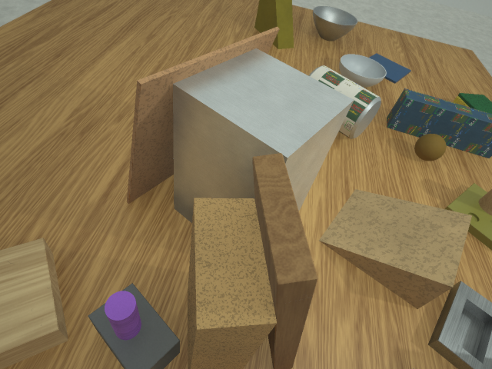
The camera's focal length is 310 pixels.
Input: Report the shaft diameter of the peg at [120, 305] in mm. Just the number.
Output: 19
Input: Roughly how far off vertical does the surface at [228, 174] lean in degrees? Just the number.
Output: 0
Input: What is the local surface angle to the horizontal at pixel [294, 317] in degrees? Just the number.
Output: 90
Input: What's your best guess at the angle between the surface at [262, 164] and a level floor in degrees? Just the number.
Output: 13
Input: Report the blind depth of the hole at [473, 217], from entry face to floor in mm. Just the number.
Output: 3
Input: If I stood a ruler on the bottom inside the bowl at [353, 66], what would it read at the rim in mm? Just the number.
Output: 28
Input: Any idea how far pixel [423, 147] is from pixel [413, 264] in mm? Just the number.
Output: 236
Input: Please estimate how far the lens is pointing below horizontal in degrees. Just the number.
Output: 48
